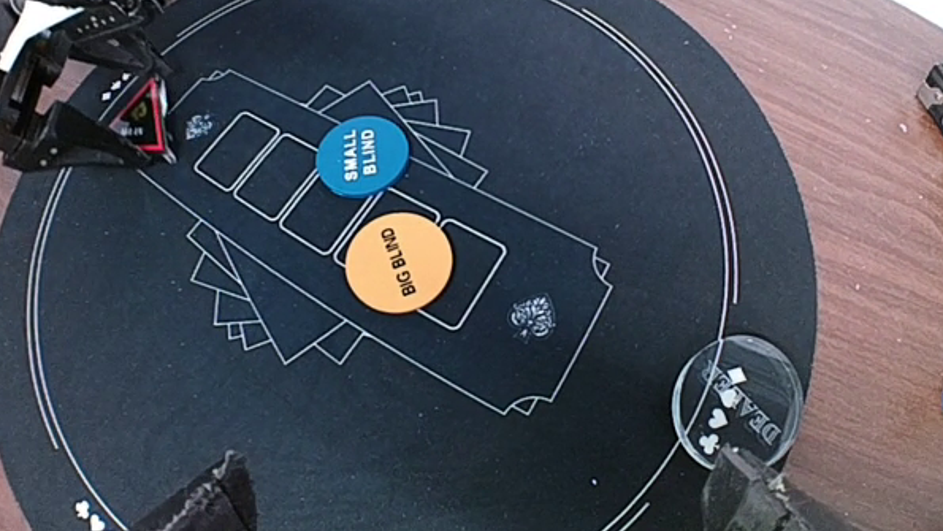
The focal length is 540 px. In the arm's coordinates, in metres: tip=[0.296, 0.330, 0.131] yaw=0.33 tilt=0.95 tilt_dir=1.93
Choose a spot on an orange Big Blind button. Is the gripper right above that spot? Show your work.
Orange Big Blind button: at (400, 259)
Spot straight below the gripper: (497, 496)
Error right in the picture ≈ -0.042 m
Error up in the picture ≈ 0.104 m
Picture right, in the arm's axes = (cos(yaw), sin(yaw)) = (cos(0.33), sin(0.33)) = (0.946, 0.324)
Picture up, in the arm's axes = (-sin(yaw), cos(yaw)) = (-0.324, 0.946)
Move = error right · picture right + error up · picture up = -0.042 · (0.946, 0.324) + 0.104 · (-0.324, 0.946) = (-0.073, 0.085) m
New position = tip + move = (0.296, 0.330) + (-0.073, 0.085) = (0.223, 0.415) m
Length of the move = √((-0.073)² + 0.085²) = 0.112 m
Lined up (within 0.02 m)? 0.112 ≥ 0.02, so no
